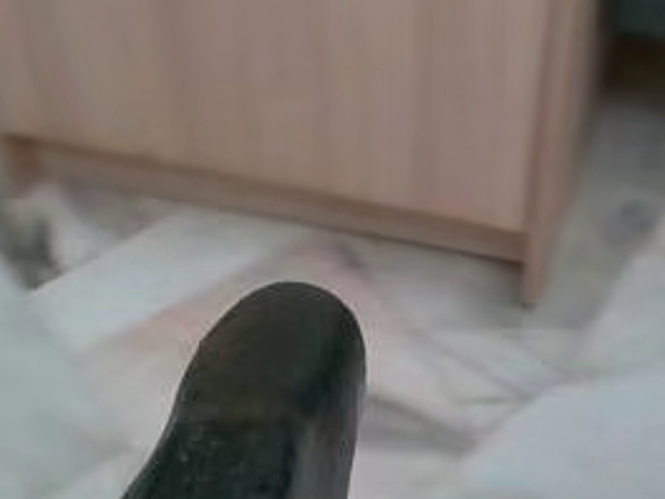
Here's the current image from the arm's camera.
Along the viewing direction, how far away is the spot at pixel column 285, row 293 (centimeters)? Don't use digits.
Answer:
Eleven centimetres.
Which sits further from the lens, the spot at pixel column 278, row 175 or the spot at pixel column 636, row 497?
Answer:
The spot at pixel column 278, row 175.
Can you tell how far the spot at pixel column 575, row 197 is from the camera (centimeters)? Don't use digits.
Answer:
One hundred twelve centimetres.
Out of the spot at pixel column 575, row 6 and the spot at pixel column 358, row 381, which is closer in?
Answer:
The spot at pixel column 358, row 381.
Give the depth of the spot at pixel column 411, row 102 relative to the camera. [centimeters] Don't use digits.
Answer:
Eighty-eight centimetres.
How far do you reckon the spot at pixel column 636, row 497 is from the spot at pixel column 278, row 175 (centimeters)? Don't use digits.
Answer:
Forty-four centimetres.
